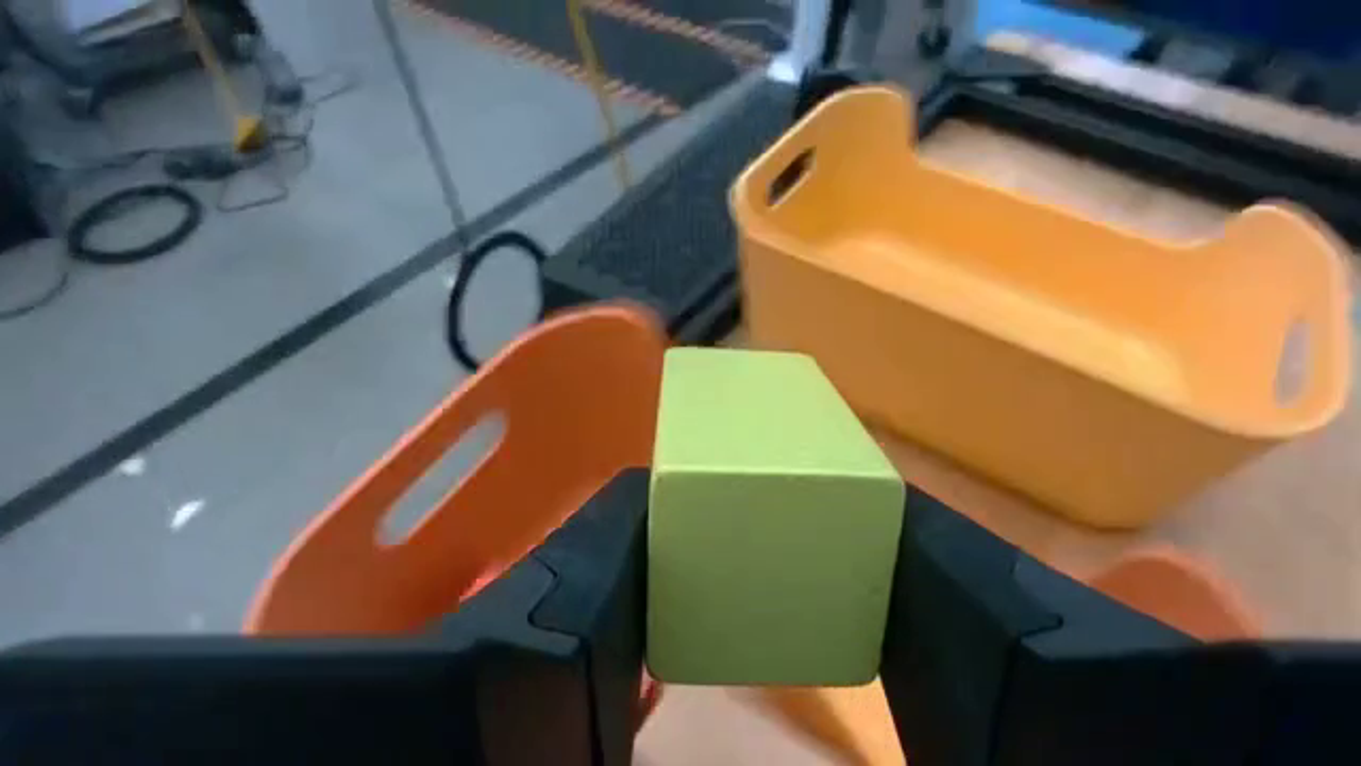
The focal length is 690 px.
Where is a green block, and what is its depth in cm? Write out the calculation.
Pixel: (770, 518)
Endpoints: (650, 513), (900, 526)
Apparent size = sqrt((900 - 650)^2 + (526 - 513)^2) = 250 px
Real size: about 3.0 cm
Depth = focal length * real size / apparent size = 690 * 3.0 / 250 = 8.3 cm
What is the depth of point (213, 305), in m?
1.530
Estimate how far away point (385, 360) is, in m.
1.430
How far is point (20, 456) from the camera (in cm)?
125.8
